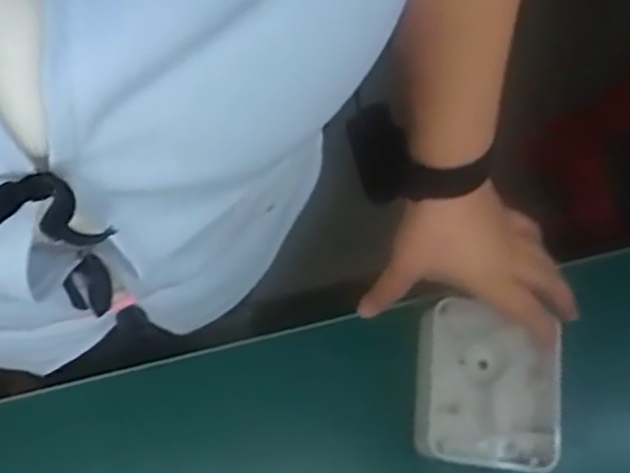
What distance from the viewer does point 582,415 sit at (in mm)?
738

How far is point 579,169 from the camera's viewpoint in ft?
4.938

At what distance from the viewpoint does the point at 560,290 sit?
0.570 metres

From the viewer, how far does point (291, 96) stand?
25.4cm

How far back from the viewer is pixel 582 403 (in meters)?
0.744

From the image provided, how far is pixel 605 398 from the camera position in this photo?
2.389 feet

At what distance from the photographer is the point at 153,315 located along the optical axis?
402 mm

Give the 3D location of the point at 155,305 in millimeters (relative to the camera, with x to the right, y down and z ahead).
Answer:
(-91, 39, 396)

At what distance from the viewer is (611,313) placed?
0.954 m

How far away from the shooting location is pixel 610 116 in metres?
1.546
